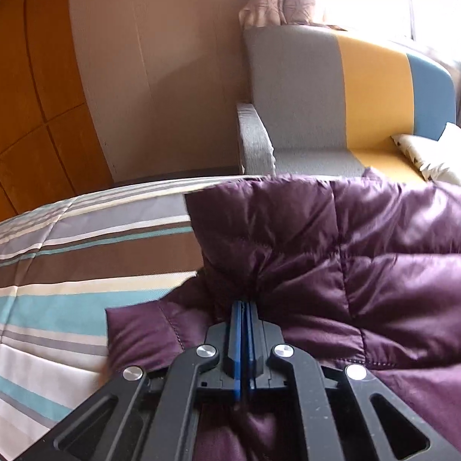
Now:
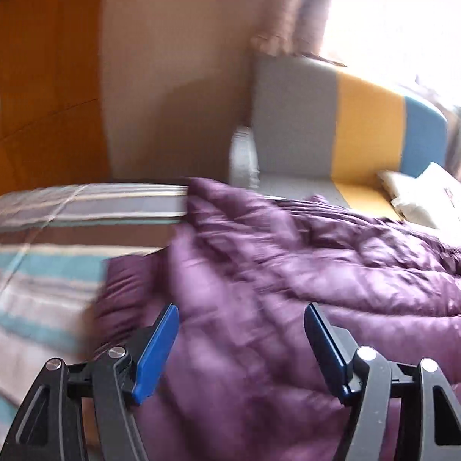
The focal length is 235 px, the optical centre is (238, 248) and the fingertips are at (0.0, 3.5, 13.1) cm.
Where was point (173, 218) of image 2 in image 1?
[187, 224]
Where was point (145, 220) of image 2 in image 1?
[152, 231]
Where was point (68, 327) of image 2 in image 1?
[75, 399]
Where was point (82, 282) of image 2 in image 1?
[83, 336]
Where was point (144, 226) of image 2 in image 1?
[153, 240]
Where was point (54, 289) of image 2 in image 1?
[52, 348]
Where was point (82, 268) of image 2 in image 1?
[81, 315]
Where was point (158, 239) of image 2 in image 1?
[174, 258]
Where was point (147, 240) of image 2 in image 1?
[159, 263]
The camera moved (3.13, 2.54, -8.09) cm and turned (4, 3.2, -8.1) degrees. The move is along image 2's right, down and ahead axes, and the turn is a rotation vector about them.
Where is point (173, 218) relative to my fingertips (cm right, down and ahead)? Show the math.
In image 1: (187, 224)
Lens distortion: small
With the camera's turn undone = (187, 224) rotated by (-4, -3.2, 8.1) degrees = (176, 232)
Parallax in y = 232 - 218 = 14 px
Pixels from centre = 232 - 248 = -16 px
Depth = (focal length * move down - pixels from centre * move ahead) / parallax = (235 * 2.54 - (-16) * (-8.09)) / 14 = (596.9 - 129.44) / 14 = 467.46 / 14 = 33.4 cm
Right of the camera ≈ -9.5 cm
Down from the camera ≈ -4.3 cm
Offset = (right, down, depth) - fingertips = (-9.5, -4.3, 33.4) - (0.0, 3.5, 13.1) = (-9.5, -7.8, 20.3) cm
Would the fingertips close on that exact spot? no
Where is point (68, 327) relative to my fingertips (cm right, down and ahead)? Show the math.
In image 1: (75, 399)
Lens distortion: too large to triangulate
Depth by eye ≈ 18.4 cm
Right of the camera ≈ -17.4 cm
Down from the camera ≈ 8.1 cm
Offset = (right, down, depth) - fingertips = (-17.4, 8.1, 18.4) - (0.0, 3.5, 13.1) = (-17.4, 4.6, 5.3) cm
Would the fingertips close on that exact spot? no
